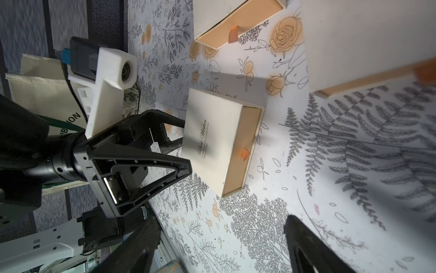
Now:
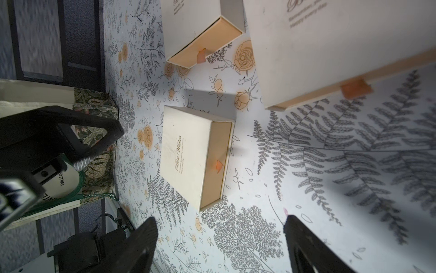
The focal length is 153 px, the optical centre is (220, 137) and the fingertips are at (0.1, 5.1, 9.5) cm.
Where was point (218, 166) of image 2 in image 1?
[243, 154]
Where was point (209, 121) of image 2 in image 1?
[240, 105]
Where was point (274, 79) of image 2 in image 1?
[326, 59]
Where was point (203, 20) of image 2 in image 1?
out of view
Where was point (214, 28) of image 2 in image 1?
[253, 2]
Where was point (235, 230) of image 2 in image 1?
[255, 221]
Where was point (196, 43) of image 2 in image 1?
[230, 19]
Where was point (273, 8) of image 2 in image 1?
out of view
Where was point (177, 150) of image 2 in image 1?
[201, 134]
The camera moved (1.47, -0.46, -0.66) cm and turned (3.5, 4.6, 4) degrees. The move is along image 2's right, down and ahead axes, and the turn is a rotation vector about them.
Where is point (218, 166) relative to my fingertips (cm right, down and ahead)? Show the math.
Same point in image 1: (243, 154)
Lens distortion: small
Without the rotation = (243, 154) rotated by (-3.5, -4.6, -4) degrees = (232, 162)
Disparity in x = 232 − 218 = 14 px
Pixels from centre = 232 − 220 = 12 px
Depth = (focal length × move right − pixels from centre × move ahead) / disparity = (153 × 1.47 − 12 × (-0.66)) / 14 = (224.91 − (-7.92)) / 14 = 232.83 / 14 = 16.6 cm
Right of the camera = (x − centre x) × depth / focal length = (218 − 220) × 16.6 / 153 = -0.2 cm
Down from the camera = (y − centre y) × depth / focal length = (166 − 137) × 16.6 / 153 = 3.1 cm
From the fingertips = (right, down, depth) − fingertips = (-0.2, 3.1, 16.6) − (0.1, 5.1, 9.5) = (-0.3, -2.0, 7.1) cm
Between the fingers? no
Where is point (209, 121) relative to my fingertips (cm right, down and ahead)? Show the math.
Same point in image 1: (240, 105)
Lens distortion: small
Without the rotation = (240, 105) rotated by (-3.5, -4.6, -4) degrees = (226, 114)
Disparity in x = 226 − 209 = 17 px
Pixels from centre = 226 − 220 = 6 px
Depth = (focal length × move right − pixels from centre × move ahead) / disparity = (153 × 1.47 − 6 × (-0.66)) / 17 = (224.91 − (-3.96)) / 17 = 228.87 / 17 = 13.5 cm
Right of the camera = (x − centre x) × depth / focal length = (209 − 220) × 13.5 / 153 = -1.0 cm
Down from the camera = (y − centre y) × depth / focal length = (121 − 137) × 13.5 / 153 = -1.4 cm
From the fingertips = (right, down, depth) − fingertips = (-1.0, -1.4, 13.5) − (0.1, 5.1, 9.5) = (-1.1, -6.5, 4.0) cm
Between the fingers? no
